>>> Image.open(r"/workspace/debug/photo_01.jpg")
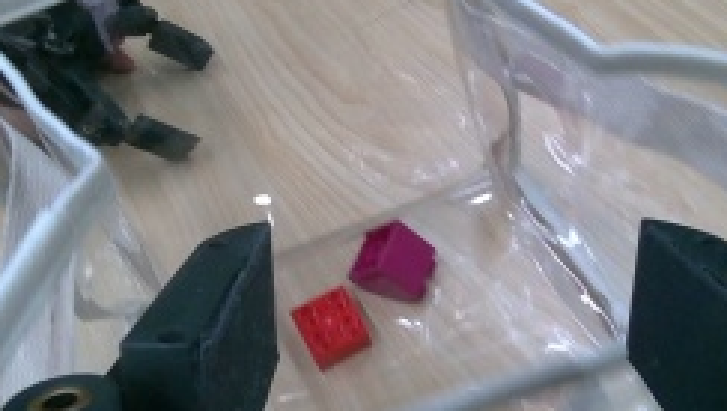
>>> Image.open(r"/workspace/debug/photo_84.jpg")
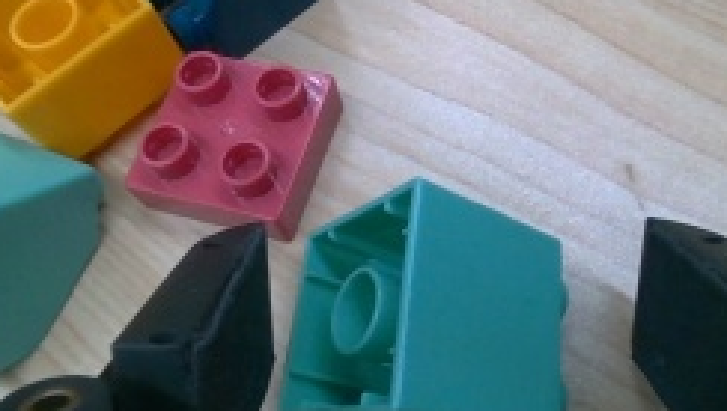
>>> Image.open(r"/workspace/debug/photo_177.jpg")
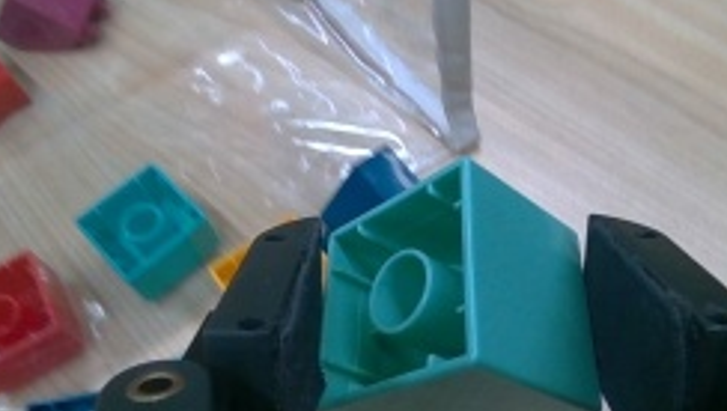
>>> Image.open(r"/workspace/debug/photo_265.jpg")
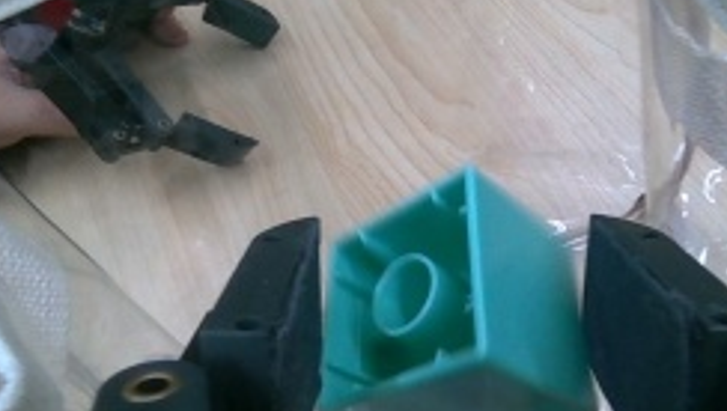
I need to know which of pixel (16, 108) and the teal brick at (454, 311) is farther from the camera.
Pixel (16, 108)
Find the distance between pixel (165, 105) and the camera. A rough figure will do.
376 mm
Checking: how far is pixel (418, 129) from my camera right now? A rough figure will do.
338 mm
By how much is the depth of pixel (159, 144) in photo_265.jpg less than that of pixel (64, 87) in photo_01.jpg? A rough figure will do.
65 mm
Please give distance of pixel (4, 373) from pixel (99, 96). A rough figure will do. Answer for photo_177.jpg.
118 mm
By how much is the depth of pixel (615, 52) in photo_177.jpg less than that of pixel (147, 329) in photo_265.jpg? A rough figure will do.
50 mm
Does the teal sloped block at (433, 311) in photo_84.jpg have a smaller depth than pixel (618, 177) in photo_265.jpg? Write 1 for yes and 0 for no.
1
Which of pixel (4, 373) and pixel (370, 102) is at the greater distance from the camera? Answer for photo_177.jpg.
Pixel (370, 102)
